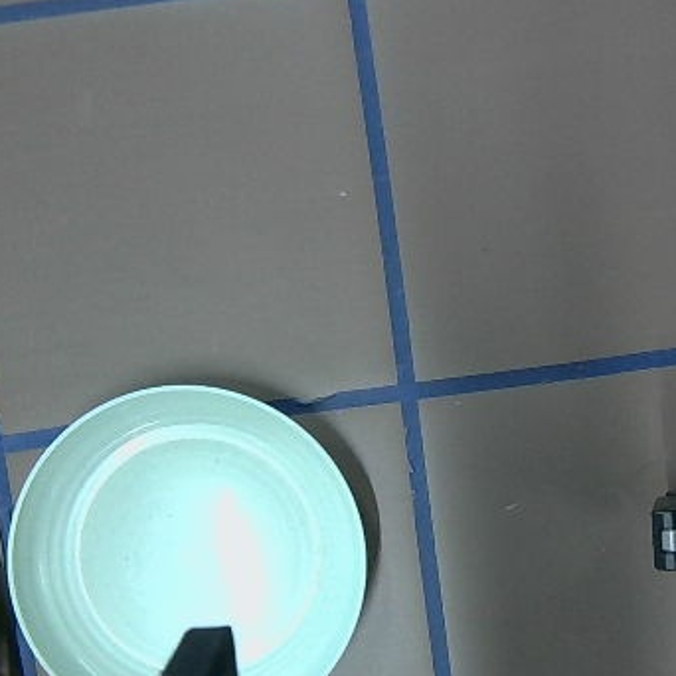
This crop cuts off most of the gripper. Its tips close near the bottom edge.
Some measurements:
Operator: gap between jaw tips and the plate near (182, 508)? Answer in centimetres. Answer in a sentence.
Robot: Distance is 39.5 cm.
